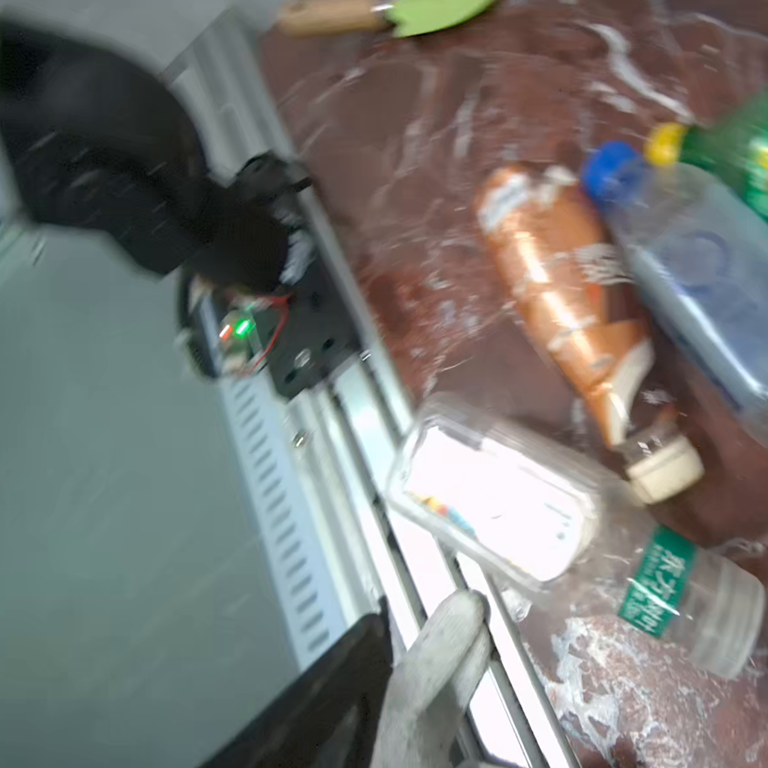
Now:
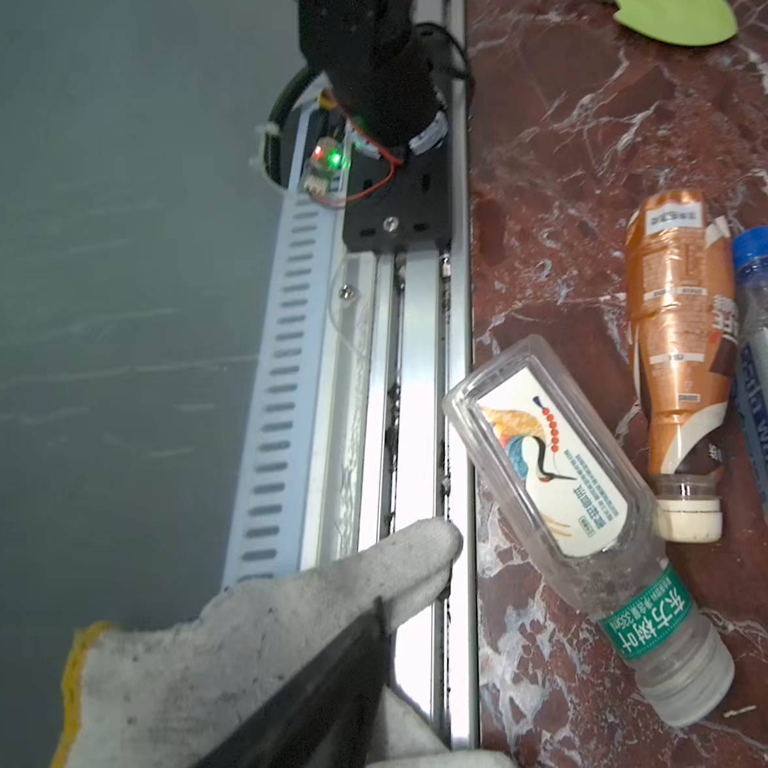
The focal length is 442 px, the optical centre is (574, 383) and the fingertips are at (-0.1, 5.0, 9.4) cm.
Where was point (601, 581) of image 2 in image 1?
[595, 583]
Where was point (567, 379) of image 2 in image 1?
[482, 415]
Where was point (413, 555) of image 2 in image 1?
[447, 638]
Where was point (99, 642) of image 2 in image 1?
out of view
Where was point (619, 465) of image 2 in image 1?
[561, 467]
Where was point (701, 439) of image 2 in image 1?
[636, 391]
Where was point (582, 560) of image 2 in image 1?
[563, 577]
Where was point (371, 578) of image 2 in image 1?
[418, 679]
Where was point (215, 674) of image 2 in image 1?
out of view
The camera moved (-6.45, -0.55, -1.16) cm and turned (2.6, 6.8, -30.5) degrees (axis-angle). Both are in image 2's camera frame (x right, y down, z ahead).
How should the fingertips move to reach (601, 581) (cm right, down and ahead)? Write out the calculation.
In image 1: (595, 583)
Lens distortion: small
Corrected for the turn = (595, 583) rotated by (-2.6, -6.8, 30.5) degrees = (431, 578)
Disparity in x = 431 - 601 = -170 px
Pixels from centre = 431 - 574 = -143 px
Depth = (focal length · move right - pixels from centre · move ahead) / disparity = (442 · (-6.45) - (-143) · (-1.16)) / (-170) = (-2850.9 - 165.88) / (-170) = -3016.78 / (-170) = 17.7 cm
Right of the camera ≈ 1.1 cm
Down from the camera ≈ 7.5 cm
From the fingertips = (right, down, depth) - fingertips = (1.1, 7.5, 17.7) - (-0.1, 5.0, 9.4) = (1.2, 2.5, 8.3) cm
Would the fingertips close on that exact spot? no
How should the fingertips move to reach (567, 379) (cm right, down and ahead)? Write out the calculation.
In image 1: (482, 415)
Lens distortion: small
Corrected for the turn = (482, 415) rotated by (-2.6, -6.8, 30.5) degrees = (419, 369)
Disparity in x = 419 - 567 = -148 px
Pixels from centre = 419 - 574 = -155 px
Depth = (focal length · move right - pixels from centre · move ahead) / disparity = (442 · (-6.45) - (-155) · (-1.16)) / (-148) = (-2850.9 - 179.8) / (-148) = -3030.7 / (-148) = 20.5 cm
Right of the camera = (x - centre x) · depth / focal length = (567 - 574) · 20.5 / 442 = -0.3 cm
Down from the camera = (y - centre y) · depth / focal length = (379 - 383) · 20.5 / 442 = -0.2 cm
From the fingertips = (right, down, depth) - fingertips = (-0.3, -0.2, 20.5) - (-0.1, 5.0, 9.4) = (-0.2, -5.2, 11.1) cm
Would the fingertips close on that exact spot? no
